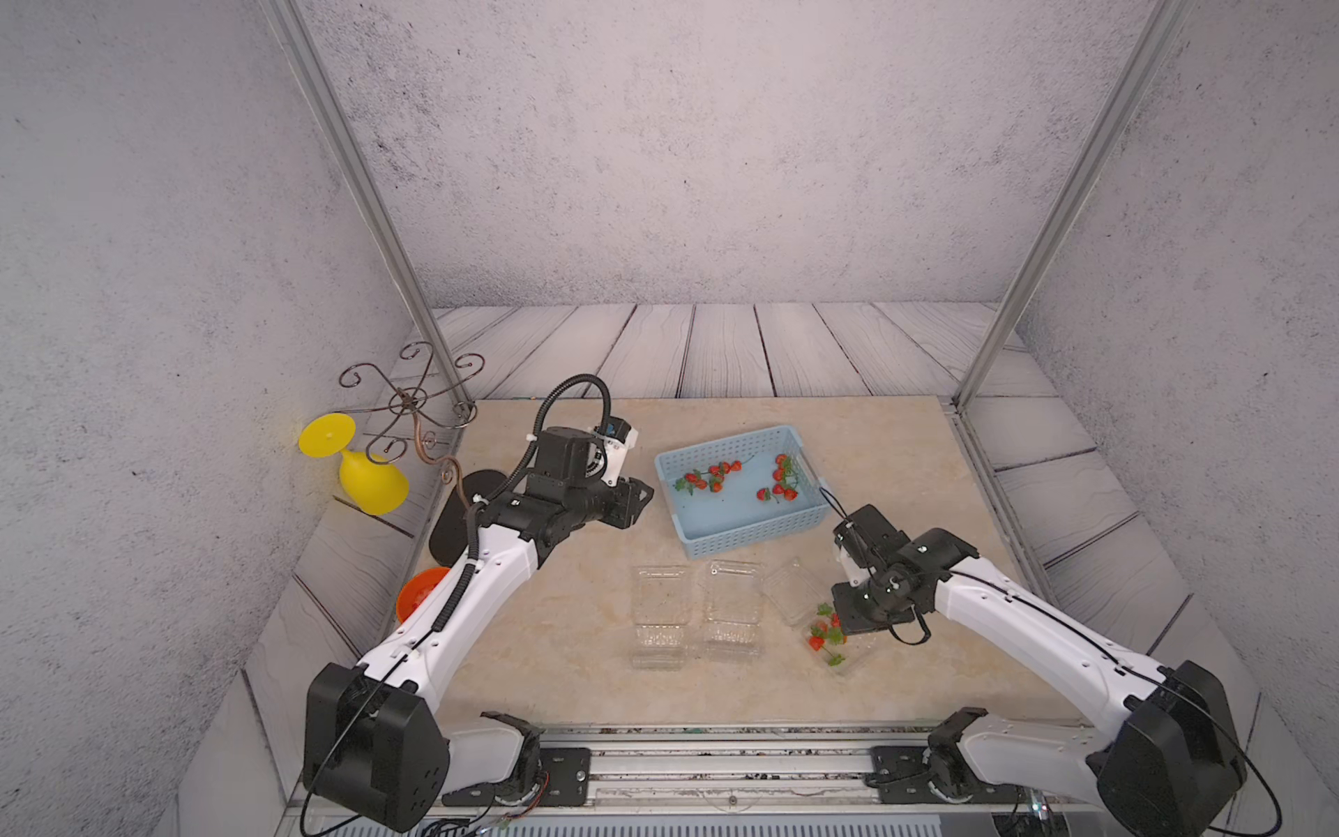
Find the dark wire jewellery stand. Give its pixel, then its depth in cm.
(412, 397), 80.2 cm
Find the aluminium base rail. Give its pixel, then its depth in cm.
(688, 764), 76.0 cm
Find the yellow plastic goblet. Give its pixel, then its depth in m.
(372, 484), 0.789 m
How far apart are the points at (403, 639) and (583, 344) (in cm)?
79.9
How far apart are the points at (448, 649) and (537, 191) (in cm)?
76.8
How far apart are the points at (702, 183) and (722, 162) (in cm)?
4.8
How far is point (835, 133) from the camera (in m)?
0.84
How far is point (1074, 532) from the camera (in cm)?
92.7
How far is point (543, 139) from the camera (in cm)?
84.8
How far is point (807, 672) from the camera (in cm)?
84.3
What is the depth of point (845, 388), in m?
1.25
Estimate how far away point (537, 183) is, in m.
0.90
